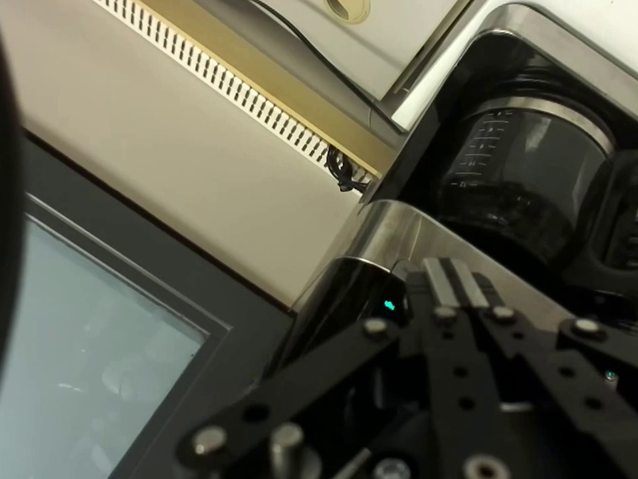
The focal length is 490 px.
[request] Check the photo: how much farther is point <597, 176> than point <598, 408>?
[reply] roughly 258 mm
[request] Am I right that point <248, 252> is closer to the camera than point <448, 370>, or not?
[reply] nope
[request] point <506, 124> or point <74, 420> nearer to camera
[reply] point <506, 124>
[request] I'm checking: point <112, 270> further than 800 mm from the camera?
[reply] nope
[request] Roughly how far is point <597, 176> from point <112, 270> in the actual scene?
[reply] roughly 513 mm
